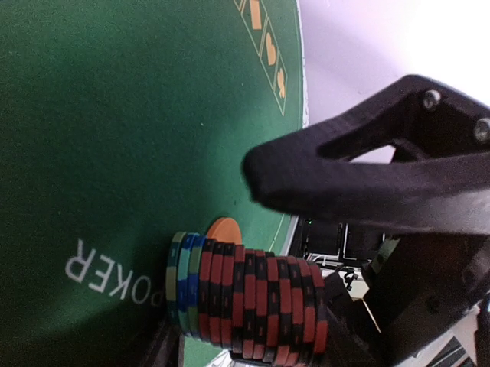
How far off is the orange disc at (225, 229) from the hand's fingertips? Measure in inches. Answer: About 2.0 in.
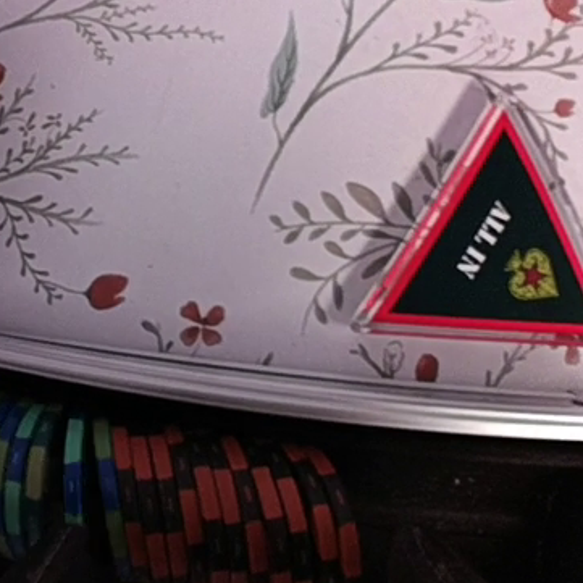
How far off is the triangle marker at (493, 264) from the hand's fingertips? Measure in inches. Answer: About 3.3 in.
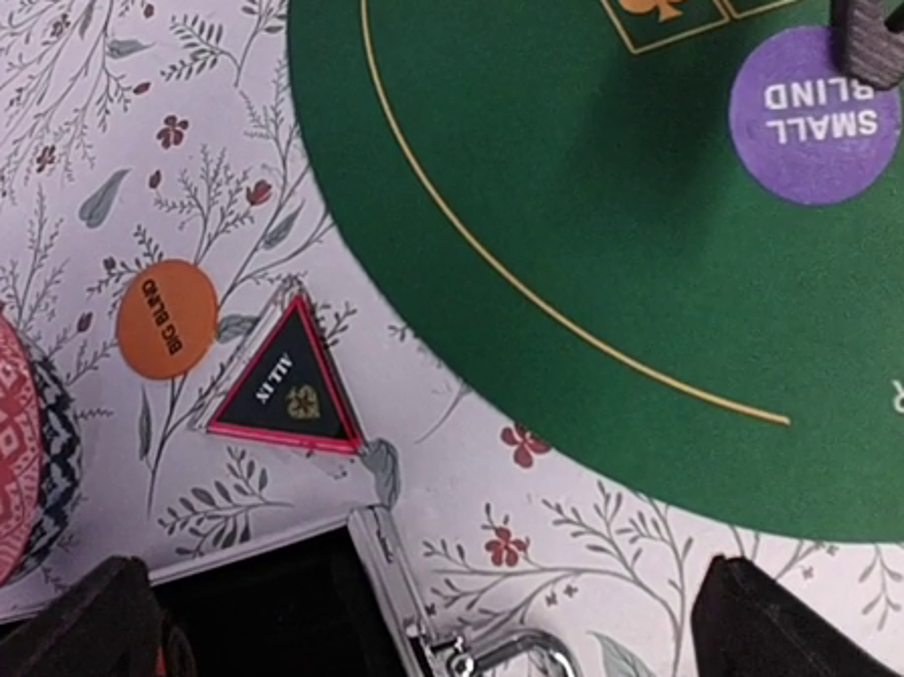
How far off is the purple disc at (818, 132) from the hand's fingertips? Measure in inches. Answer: About 5.6 in.
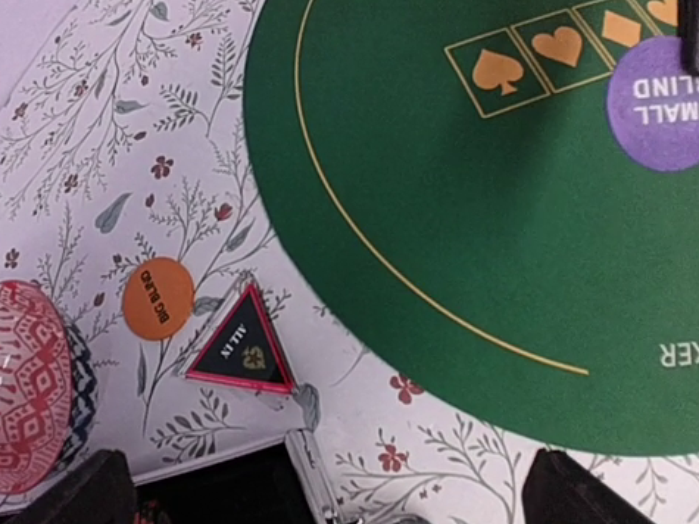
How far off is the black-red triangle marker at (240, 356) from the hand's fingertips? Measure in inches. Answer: About 6.3 in.
